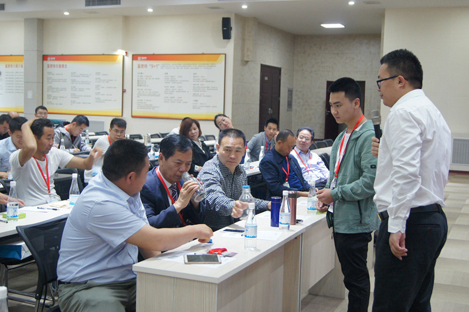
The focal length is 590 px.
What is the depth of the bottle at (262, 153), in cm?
735.2
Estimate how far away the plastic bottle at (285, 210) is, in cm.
337.0
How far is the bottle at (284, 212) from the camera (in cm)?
337.0
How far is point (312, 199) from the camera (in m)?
4.025
